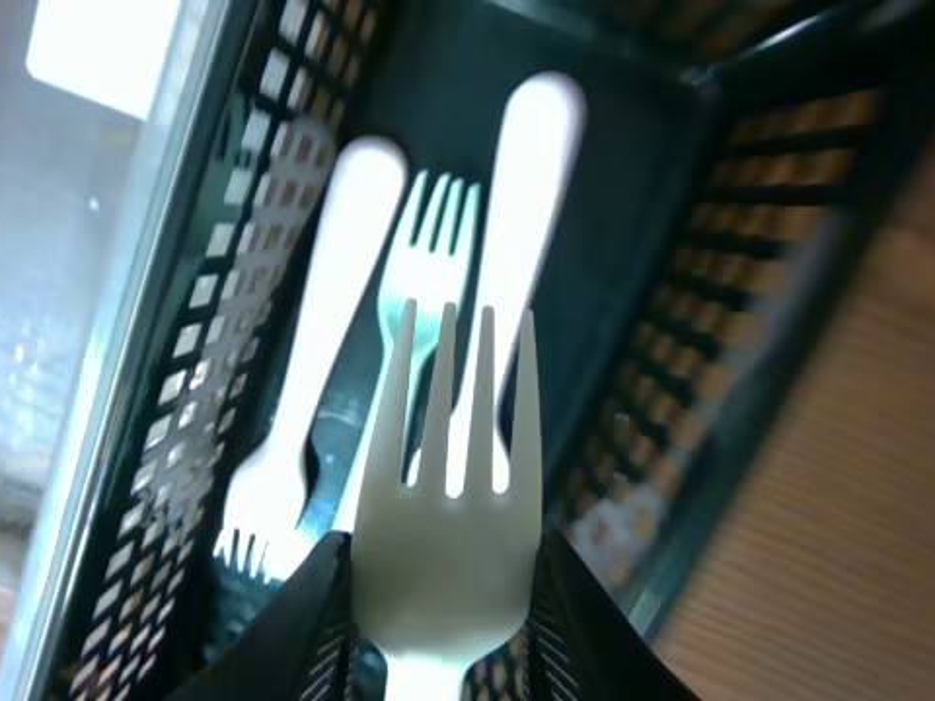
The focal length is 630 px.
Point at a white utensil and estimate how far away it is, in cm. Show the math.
Location: (445, 548)
Edge pixels: (361, 501), (540, 501)
Size in the image = 540 - 361 = 179 px
True size: about 2.6 cm
Distance from the camera = focal length * true size / size in the image = 630 * 2.6 / 179 = 9.2 cm
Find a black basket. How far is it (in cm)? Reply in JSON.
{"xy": [768, 100], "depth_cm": 16.7}
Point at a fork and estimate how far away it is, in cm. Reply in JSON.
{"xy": [431, 246], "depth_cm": 19.4}
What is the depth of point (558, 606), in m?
0.077
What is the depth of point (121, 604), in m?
0.159
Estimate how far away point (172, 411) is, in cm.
14.7
